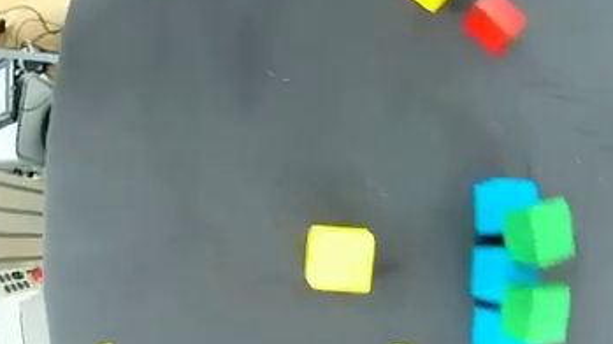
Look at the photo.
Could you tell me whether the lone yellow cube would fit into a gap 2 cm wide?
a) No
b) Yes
a

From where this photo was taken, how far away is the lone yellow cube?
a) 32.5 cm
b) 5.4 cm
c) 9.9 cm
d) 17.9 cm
d

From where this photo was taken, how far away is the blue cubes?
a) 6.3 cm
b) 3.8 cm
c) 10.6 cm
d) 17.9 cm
d

